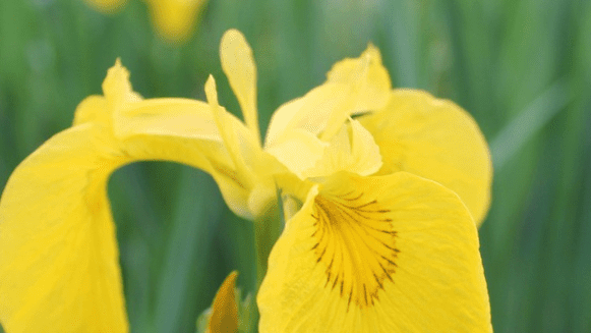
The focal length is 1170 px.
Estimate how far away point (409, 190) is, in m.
0.188
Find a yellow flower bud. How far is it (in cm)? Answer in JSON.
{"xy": [220, 330], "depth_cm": 20.2}
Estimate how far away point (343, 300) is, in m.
0.191
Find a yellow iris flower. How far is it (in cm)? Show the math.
Position in the image: (323, 275)
Endpoints: (14, 173), (486, 320)
Span in the image = sqrt((486 - 14)**2 + (320 - 173)**2) = 494 px
Physical span ~ 8.3 cm
Distance = focal length * physical span / span in the image = 1170 * 8.3 / 494 = 19.7 cm
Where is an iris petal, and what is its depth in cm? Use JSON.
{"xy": [377, 329], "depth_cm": 19.0}
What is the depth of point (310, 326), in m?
0.184
